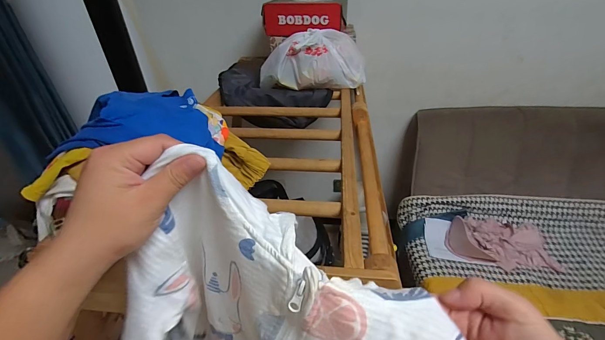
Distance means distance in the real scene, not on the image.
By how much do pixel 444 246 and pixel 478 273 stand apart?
6.41 inches

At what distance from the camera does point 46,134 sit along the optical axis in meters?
1.11

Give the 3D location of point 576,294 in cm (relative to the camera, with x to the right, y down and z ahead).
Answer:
(108.2, 49.3, 118.6)

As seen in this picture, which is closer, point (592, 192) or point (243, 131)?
point (243, 131)

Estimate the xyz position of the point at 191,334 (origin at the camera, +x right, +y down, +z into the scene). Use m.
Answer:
(-0.117, 0.174, 0.318)

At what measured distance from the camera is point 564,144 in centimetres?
144.2

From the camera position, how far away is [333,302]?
20.0 centimetres

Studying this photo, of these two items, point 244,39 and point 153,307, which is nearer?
point 153,307

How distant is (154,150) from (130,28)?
120.8cm

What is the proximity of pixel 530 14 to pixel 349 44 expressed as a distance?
95.5 centimetres

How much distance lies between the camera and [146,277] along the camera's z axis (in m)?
0.24

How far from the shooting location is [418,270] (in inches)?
50.99

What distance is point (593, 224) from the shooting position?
57.70 inches

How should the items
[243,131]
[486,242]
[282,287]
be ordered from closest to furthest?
[282,287]
[243,131]
[486,242]

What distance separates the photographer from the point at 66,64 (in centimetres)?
105.8

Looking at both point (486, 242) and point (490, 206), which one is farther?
point (490, 206)

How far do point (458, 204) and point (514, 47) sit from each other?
782 millimetres

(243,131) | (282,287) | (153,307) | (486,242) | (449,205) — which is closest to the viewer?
(282,287)

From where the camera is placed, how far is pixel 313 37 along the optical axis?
977 mm

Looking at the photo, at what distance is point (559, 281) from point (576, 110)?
0.83 m

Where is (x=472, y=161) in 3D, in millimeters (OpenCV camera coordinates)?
(842, -42, 1492)

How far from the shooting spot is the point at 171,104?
603 mm

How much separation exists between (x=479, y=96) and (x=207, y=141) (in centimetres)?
148.8
